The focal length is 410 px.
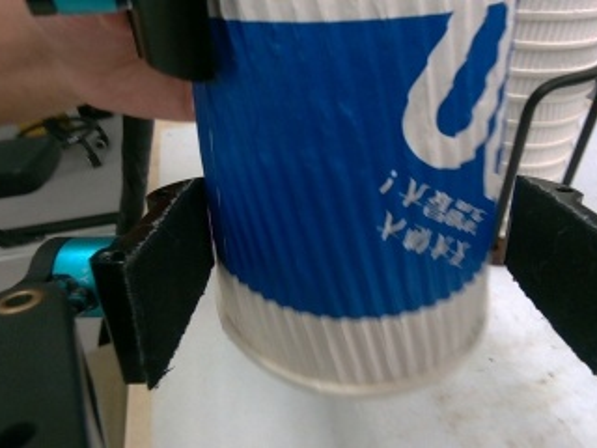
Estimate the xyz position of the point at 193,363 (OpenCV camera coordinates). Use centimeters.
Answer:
(-6.0, 8.0, 23.7)

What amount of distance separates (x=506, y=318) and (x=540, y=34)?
160 millimetres

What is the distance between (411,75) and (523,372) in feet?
0.655

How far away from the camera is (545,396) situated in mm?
197

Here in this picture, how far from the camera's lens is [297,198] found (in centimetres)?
8.5

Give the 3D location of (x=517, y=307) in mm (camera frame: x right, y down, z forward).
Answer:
(137, 52, 243)

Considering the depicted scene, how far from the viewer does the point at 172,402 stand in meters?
0.218

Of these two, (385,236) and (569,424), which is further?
(569,424)

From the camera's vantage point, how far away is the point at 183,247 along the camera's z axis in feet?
0.306

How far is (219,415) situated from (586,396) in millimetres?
187

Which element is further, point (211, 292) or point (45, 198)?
point (45, 198)

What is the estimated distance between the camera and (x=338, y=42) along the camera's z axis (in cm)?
7.0

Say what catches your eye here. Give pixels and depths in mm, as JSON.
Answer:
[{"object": "blue-and-white cup", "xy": [351, 168], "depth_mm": 80}]

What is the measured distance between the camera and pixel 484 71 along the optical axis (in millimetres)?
77

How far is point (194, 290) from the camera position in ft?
0.325

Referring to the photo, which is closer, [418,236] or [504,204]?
[418,236]

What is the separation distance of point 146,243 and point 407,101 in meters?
0.056

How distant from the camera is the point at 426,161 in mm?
81
